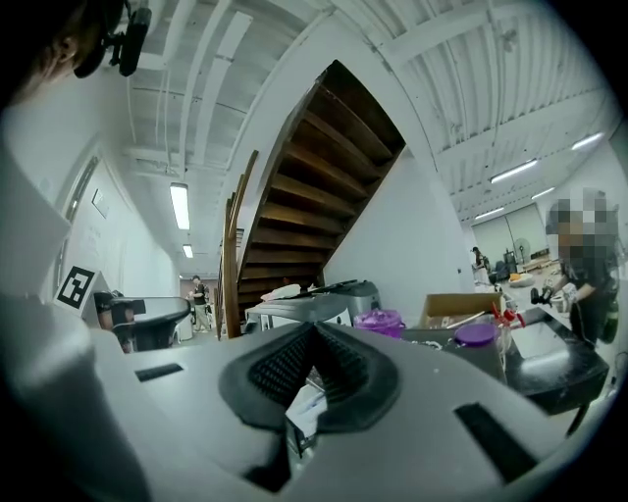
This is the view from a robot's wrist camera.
When the spot at column 249, row 200 and the spot at column 362, row 246 are compared by distance to the camera, the closer is the spot at column 249, row 200.
From the lens, the spot at column 235, row 322 is about 1.43 meters away.
Seen from the camera, of the spot at column 406, row 145 and the spot at column 198, row 156 the further one is the spot at column 406, row 145.
The range from the camera to the spot at column 298, row 217 is 1.48 meters.
The distance between the lens and the spot at column 365, row 290 is 1.32 meters.
A string stretched from the spot at column 198, row 156 to the spot at column 365, row 290 would measure 2.00 meters.
The distance from the spot at column 362, row 246 to the spot at column 235, row 322 is 1.74 meters.
